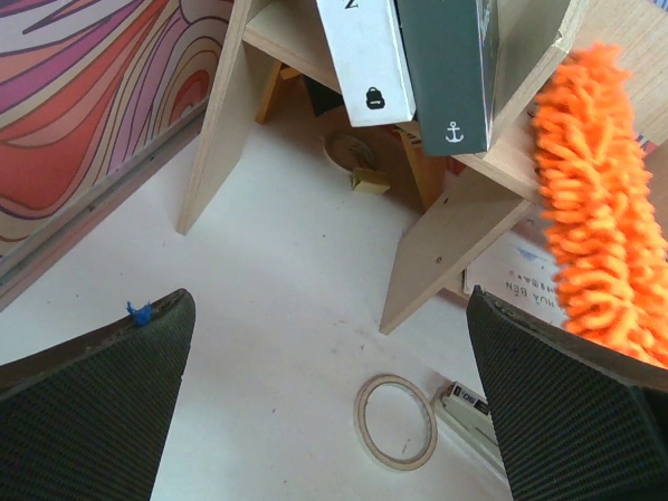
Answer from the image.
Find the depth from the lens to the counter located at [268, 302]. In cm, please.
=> 46.9 centimetres
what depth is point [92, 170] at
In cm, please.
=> 49.8 centimetres
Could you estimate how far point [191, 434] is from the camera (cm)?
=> 36.5 centimetres
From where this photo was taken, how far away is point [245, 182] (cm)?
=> 55.6 centimetres
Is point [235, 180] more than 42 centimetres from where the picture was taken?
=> Yes
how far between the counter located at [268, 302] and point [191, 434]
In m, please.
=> 0.151 metres
